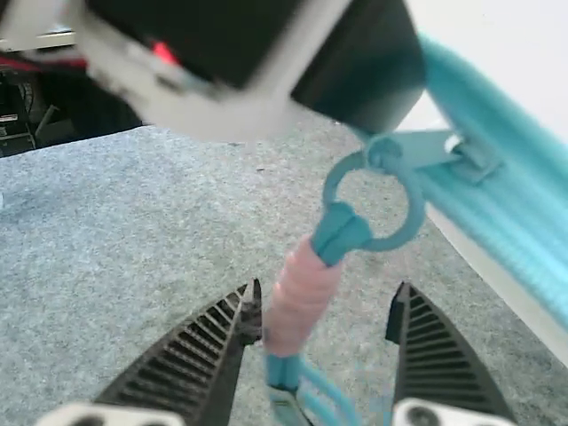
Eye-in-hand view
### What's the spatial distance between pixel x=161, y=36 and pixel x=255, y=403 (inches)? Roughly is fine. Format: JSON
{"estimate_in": 10}

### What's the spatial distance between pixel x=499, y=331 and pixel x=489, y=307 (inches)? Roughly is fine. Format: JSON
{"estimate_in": 1}

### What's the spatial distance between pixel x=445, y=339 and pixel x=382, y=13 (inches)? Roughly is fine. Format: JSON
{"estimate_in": 3}

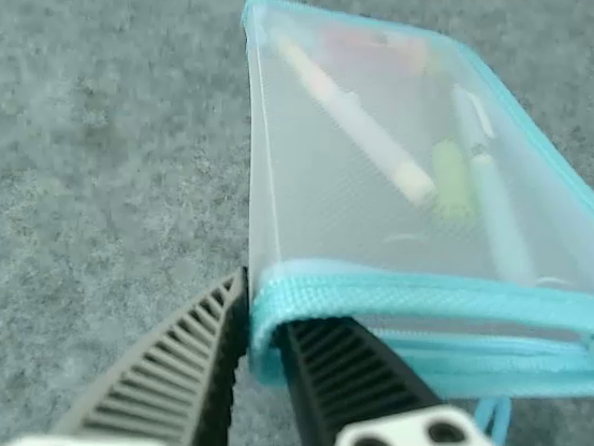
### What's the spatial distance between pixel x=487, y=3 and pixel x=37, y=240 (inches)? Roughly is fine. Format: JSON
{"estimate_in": 12}

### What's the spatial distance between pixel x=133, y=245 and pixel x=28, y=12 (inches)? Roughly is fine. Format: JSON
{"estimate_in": 5}

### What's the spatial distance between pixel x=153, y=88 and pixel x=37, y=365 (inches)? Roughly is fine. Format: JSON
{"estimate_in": 5}

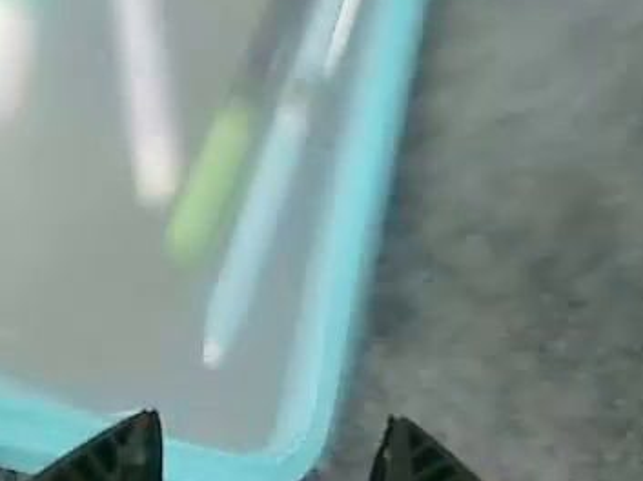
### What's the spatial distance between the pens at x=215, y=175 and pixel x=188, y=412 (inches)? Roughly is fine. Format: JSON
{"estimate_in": 3}

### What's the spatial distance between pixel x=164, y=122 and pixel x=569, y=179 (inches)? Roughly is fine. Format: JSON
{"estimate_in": 5}

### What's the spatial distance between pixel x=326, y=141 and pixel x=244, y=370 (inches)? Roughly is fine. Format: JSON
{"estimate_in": 3}

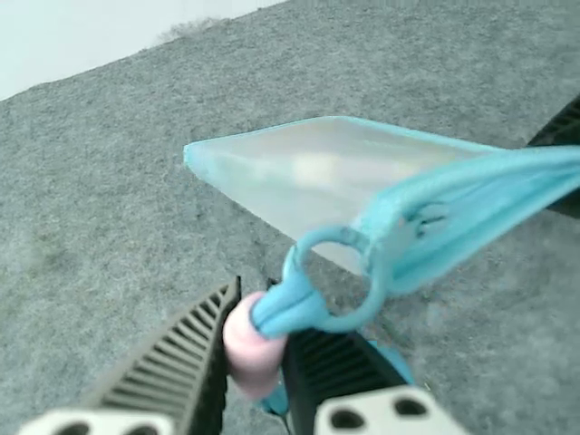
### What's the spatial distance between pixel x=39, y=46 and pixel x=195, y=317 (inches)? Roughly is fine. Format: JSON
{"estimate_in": 14}

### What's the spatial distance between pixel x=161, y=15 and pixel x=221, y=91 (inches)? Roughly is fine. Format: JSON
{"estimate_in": 4}

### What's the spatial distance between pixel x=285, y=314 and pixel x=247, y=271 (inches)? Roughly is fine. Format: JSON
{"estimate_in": 6}

